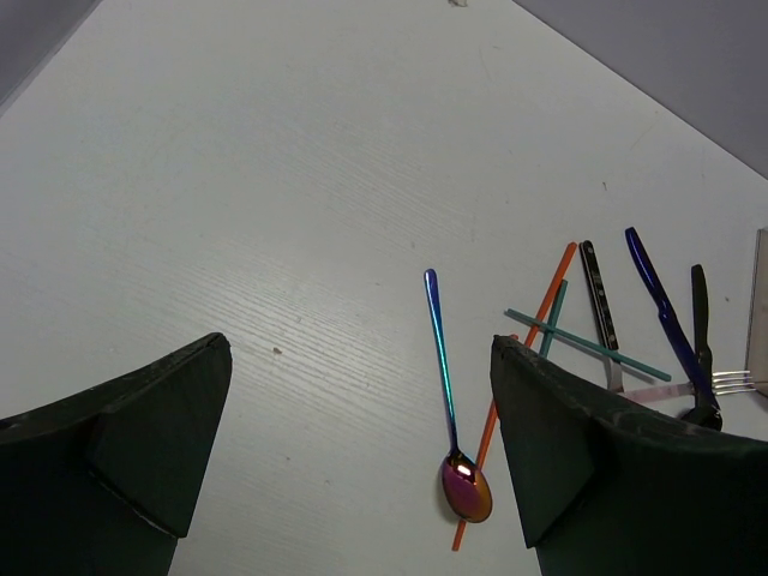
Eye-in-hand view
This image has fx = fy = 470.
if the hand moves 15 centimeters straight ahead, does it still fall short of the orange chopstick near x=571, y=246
Yes.

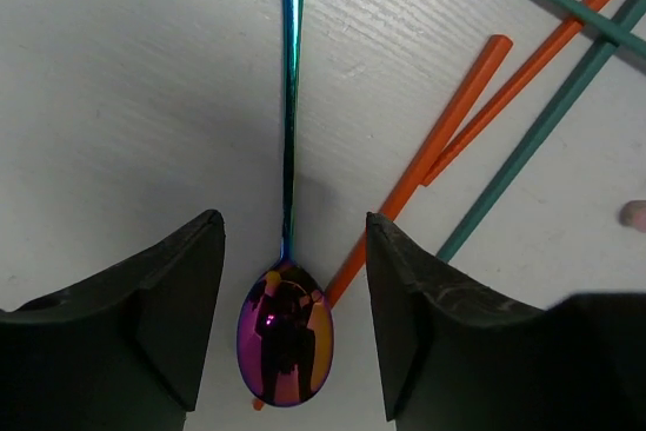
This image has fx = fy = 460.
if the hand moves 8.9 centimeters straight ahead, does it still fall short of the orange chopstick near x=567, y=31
No.

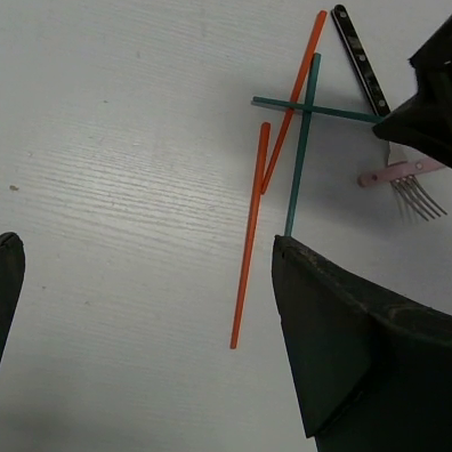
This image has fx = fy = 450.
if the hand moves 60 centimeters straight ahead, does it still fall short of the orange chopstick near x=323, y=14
No.

